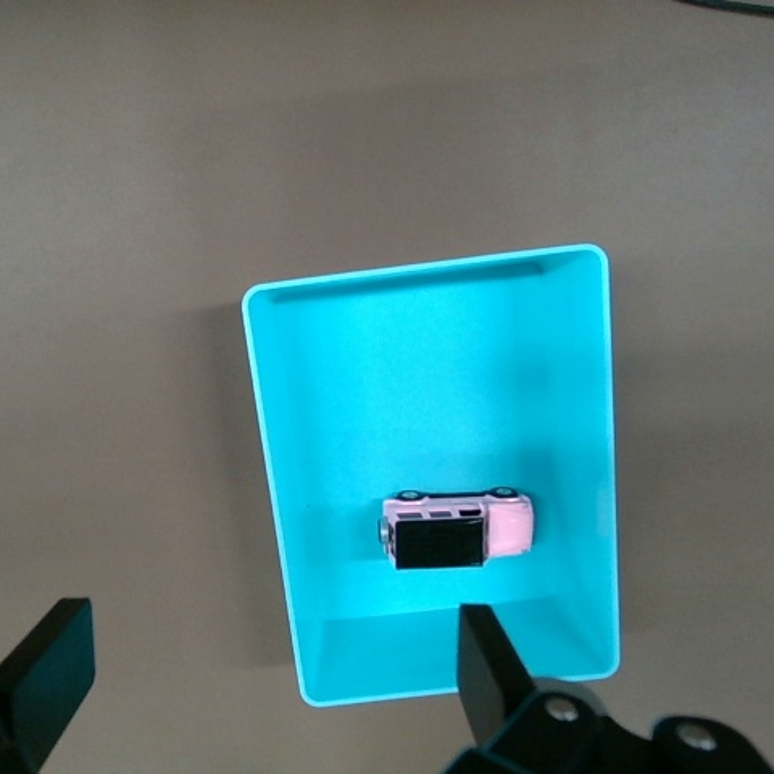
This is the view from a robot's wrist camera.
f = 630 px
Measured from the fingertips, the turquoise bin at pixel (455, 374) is 38cm away.
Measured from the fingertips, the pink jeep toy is 35cm away.
